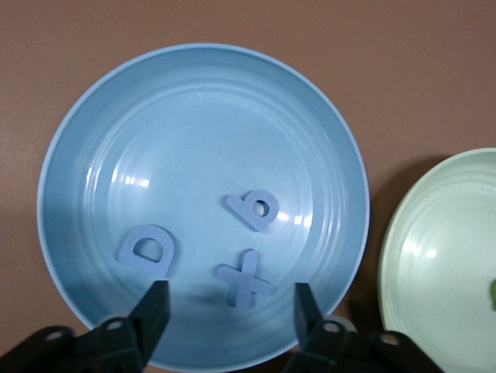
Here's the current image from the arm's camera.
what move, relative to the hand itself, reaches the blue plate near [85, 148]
9.0 cm left, then 8.5 cm up, then 2.6 cm forward
